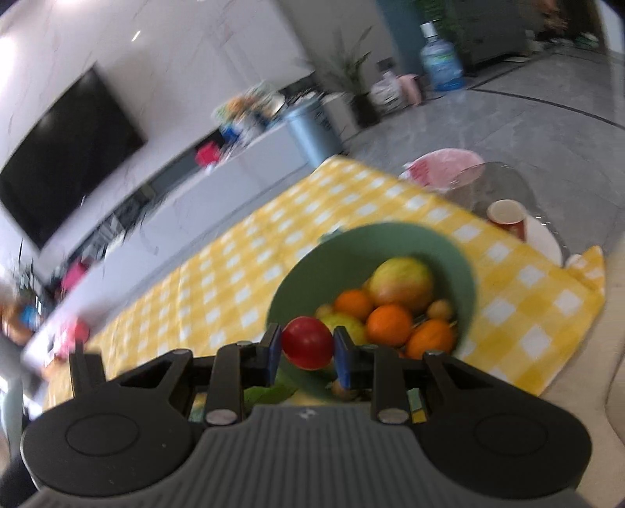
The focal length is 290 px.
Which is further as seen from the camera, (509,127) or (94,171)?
(94,171)

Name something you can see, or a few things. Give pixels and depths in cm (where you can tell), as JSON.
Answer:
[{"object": "large yellow-red fruit", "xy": [402, 283], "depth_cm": 26.9}, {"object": "green leaf", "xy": [270, 393]}, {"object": "round red fruit", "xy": [307, 342], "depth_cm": 13.3}, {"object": "green bowl", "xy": [465, 274], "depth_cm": 23.7}, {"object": "red paper cup", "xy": [506, 219], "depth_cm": 47.4}]

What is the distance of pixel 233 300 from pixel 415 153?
1.273m

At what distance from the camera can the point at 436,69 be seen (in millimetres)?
1691

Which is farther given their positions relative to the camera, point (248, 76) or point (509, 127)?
point (248, 76)

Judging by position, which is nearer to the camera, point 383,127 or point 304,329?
point 304,329

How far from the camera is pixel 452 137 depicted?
4.289 ft

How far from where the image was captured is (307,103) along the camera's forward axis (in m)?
1.425

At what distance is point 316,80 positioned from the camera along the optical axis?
1764 millimetres

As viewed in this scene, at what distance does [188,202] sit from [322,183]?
1.293 metres

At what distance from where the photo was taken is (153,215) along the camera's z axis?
1.599 metres

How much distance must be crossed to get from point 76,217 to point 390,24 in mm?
2729

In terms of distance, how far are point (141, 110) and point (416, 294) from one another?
75.49 inches

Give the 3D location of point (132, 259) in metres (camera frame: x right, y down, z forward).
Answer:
(-1.123, -0.025, 1.638)

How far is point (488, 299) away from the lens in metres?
0.263

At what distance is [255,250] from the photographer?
0.538 m

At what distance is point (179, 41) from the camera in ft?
4.279

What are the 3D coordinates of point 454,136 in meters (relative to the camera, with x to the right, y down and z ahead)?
(0.769, -0.668, 1.305)
